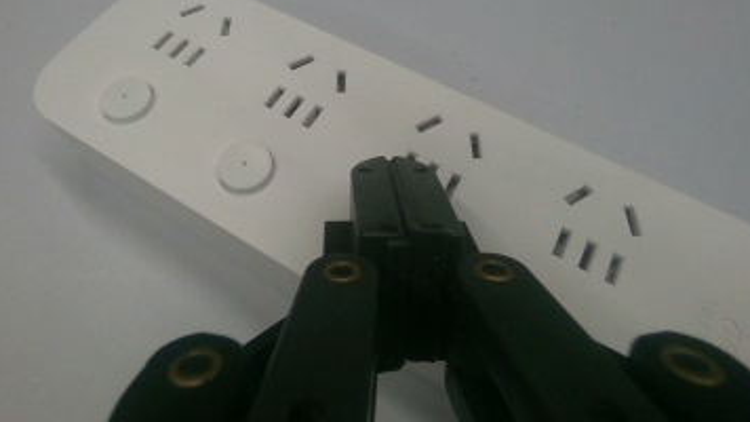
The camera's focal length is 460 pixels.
(1) With fingers that open to 0.034 m, is the round button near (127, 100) too wide for the gripper to close around it? (yes/no)
Solution: no
(2) which direction does the white power strip have to move sideways to be centered in the pic?
Solution: right
